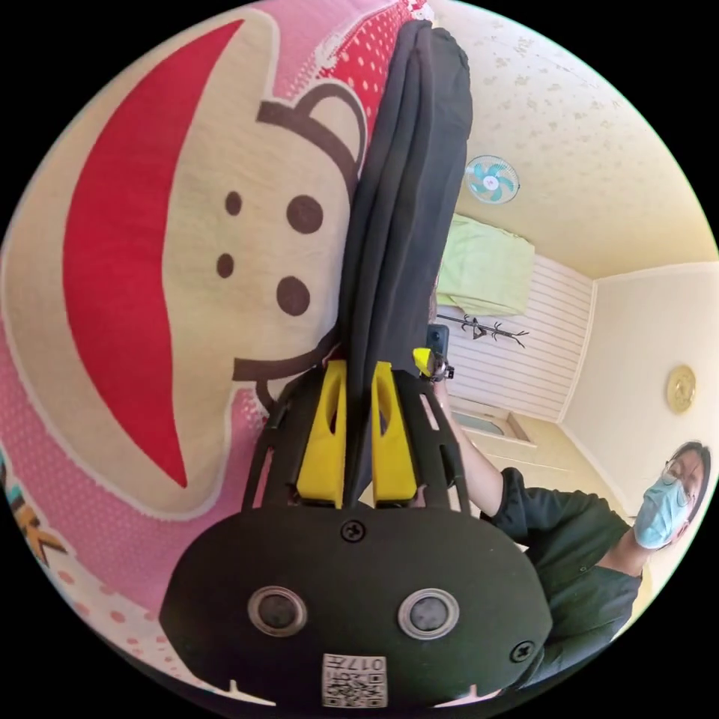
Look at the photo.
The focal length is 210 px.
In this picture, how far from the camera is pixel column 386, row 478? Measure in centimetres. No need to be exact. Use a full sentence.
Answer: The depth of pixel column 386, row 478 is 7 centimeters.
How far off is pixel column 494, row 293 from pixel column 314, row 553? Measure in centimetres. No need to be exact. Use a full sentence.
Answer: A straight line from pixel column 314, row 553 to pixel column 494, row 293 would be 214 centimeters long.
Depth to pixel column 461, row 224, please. Measure in centimetres. No need to be exact. Use a full sentence.
Answer: Pixel column 461, row 224 lies at roughly 152 centimeters from the camera.
Find the real distance, not the image one, between pixel column 386, row 478 and pixel column 461, row 224. Measure in centimetres. No need to be exact. Use a full sentence.
Answer: Between pixel column 386, row 478 and pixel column 461, row 224, the distance is 215 centimeters.
Which one is more in the foreground, pixel column 284, row 465 or pixel column 484, row 287? Use a full sentence.
Answer: Between pixel column 284, row 465 and pixel column 484, row 287, the one that comes first in depth is pixel column 284, row 465.
